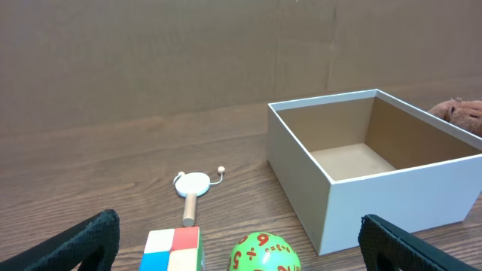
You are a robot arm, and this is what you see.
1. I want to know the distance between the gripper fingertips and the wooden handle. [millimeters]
235 millimeters.
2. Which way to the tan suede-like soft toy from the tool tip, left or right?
Right!
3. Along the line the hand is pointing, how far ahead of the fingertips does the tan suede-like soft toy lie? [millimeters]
About 240 millimeters, forward only.
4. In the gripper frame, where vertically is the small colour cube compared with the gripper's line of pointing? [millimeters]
Just 119 millimeters down.
